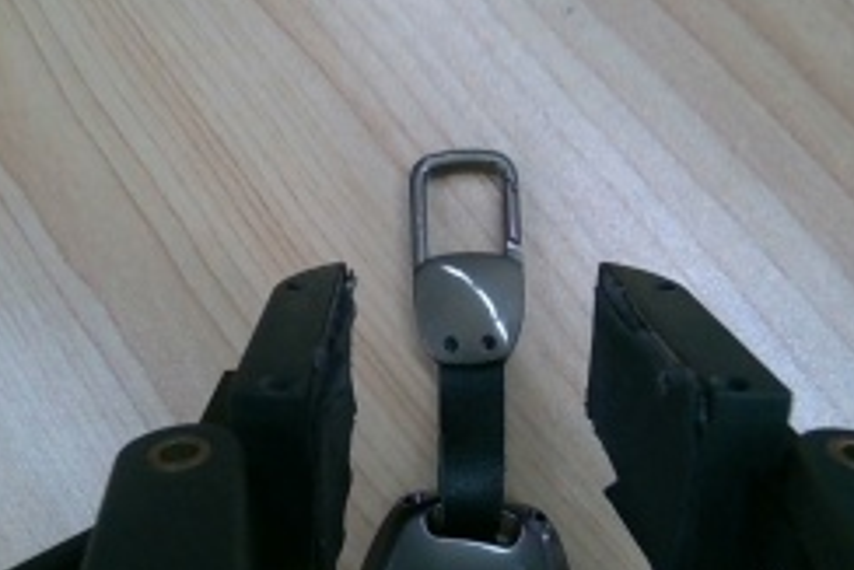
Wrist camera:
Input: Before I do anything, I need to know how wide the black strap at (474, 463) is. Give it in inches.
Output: 0.4 in
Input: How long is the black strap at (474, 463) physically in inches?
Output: 1.1 in
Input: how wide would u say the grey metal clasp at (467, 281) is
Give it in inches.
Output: 0.8 in
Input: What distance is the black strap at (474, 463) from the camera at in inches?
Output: 5.1 in
